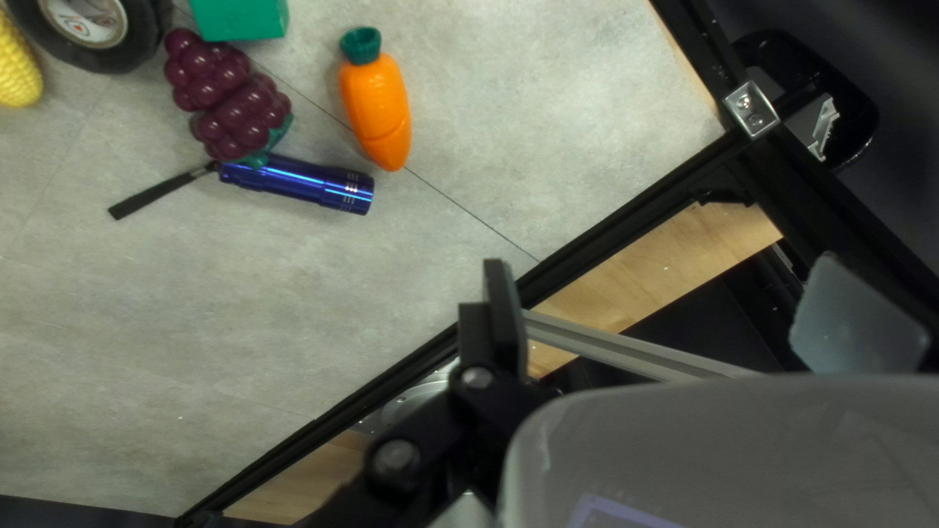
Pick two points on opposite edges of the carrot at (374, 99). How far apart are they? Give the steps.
True span ≈ 3.4 cm
Endpoints: (343, 108), (406, 92)
Span in pixels = √((406 − 343)² + (108 − 92)²) = 65 px
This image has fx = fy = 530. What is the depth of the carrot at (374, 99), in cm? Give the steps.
Distance = focal length × true span ÷ span in pixels = 530 × 3.4 ÷ 65 = 27.7 cm
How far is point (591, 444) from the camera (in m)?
0.07
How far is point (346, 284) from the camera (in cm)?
41.1
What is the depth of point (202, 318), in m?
0.42
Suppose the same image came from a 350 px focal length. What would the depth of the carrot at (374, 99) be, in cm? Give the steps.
Distance = focal length × true span ÷ span in pixels = 350 × 3.4 ÷ 65 = 18.3 cm
